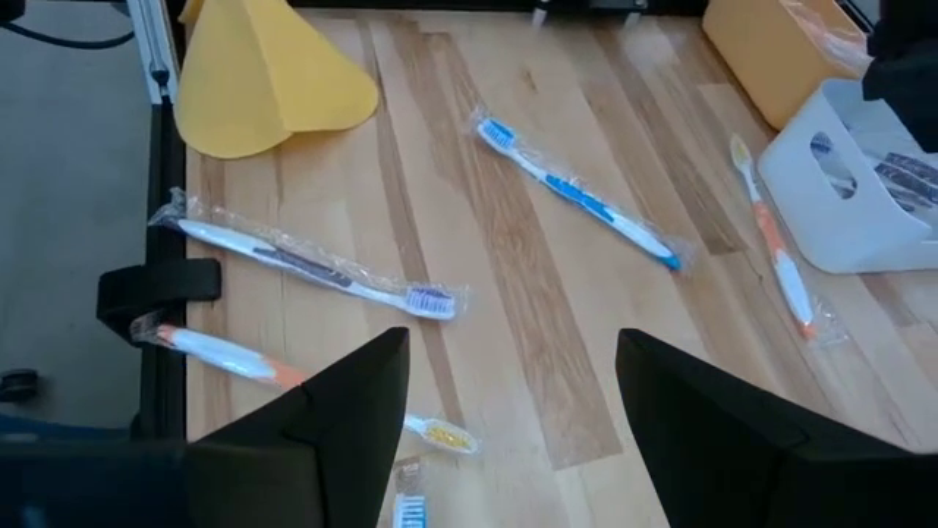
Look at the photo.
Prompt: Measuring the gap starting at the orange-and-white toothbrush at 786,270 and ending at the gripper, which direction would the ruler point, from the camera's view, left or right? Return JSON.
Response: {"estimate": "left"}

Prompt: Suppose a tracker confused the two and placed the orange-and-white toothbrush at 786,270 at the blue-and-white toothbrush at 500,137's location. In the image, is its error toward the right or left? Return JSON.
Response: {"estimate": "left"}

